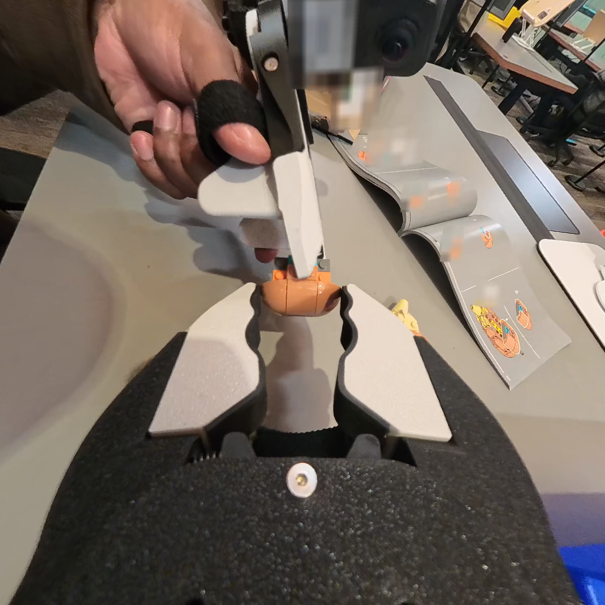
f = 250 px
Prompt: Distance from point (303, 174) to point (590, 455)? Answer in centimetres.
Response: Around 33.1 cm.

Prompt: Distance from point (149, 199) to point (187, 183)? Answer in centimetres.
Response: Around 8.1 cm.

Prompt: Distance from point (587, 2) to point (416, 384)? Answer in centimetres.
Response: Around 828.8 cm.

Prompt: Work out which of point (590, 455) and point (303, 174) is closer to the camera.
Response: Point (303, 174).

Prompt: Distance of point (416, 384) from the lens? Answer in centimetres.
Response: Around 7.5 cm.

